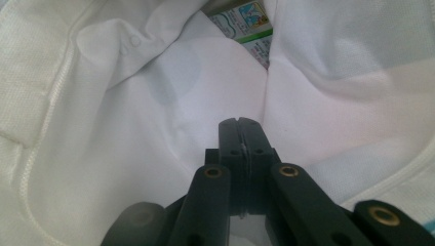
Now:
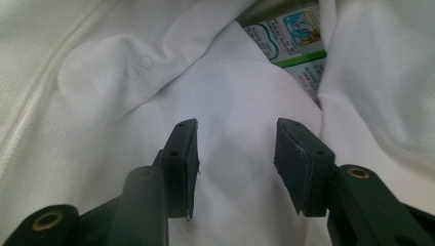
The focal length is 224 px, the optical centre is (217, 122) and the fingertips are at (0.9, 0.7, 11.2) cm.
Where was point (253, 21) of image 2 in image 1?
[216, 12]
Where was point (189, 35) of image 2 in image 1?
[165, 23]
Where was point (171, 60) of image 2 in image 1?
[153, 41]
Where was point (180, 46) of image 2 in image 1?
[158, 32]
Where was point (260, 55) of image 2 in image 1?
[221, 37]
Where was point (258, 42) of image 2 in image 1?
[220, 27]
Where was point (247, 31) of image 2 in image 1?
[211, 19]
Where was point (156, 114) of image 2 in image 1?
[143, 85]
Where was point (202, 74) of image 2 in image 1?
[177, 51]
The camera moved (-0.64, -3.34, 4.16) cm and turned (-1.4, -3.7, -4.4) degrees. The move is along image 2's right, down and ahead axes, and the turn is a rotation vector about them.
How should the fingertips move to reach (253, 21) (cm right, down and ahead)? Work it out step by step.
Same point in image 1: (216, 12)
Lens distortion: small
Corrected for the turn = (216, 12) rotated by (1.4, 3.7, 4.4) degrees = (239, 6)
Disparity in y = 6 - 21 = -15 px
Pixels from centre = 6 - 122 = -116 px
Depth = (focal length * move down - pixels from centre * move ahead) / disparity = (224 * (-3.34) - (-116) * 4.16) / (-15) = (-748.16 - (-482.56)) / (-15) = -265.6 / (-15) = 17.7 cm
Right of the camera = (x - centre x) * depth / focal length = (253 - 217) * 17.7 / 224 = 2.8 cm
Down from the camera = (y - centre y) * depth / focal length = (21 - 122) * 17.7 / 224 = -8.0 cm
Offset = (right, down, depth) - fingertips = (2.8, -8.0, 17.7) - (0.9, 0.7, 11.2) = (1.9, -8.7, 6.5) cm
Between the fingers? no
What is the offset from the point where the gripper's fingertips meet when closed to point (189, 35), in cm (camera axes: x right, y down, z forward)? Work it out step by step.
Same point in image 1: (165, 23)
Lens distortion: small
Corrected for the turn = (165, 23) rotated by (1.4, 3.7, 4.4) degrees = (187, 14)
Disparity in y = 14 - 35 = -21 px
Pixels from centre = 14 - 122 = -108 px
Depth = (focal length * move down - pixels from centre * move ahead) / disparity = (224 * (-3.34) - (-108) * 4.16) / (-21) = (-748.16 - (-449.28)) / (-21) = -298.88 / (-21) = 14.2 cm
Right of the camera = (x - centre x) * depth / focal length = (189 - 217) * 14.2 / 224 = -1.8 cm
Down from the camera = (y - centre y) * depth / focal length = (35 - 122) * 14.2 / 224 = -5.5 cm
Offset = (right, down, depth) - fingertips = (-1.8, -5.5, 14.2) - (0.9, 0.7, 11.2) = (-2.7, -6.2, 3.0) cm
Between the fingers? no
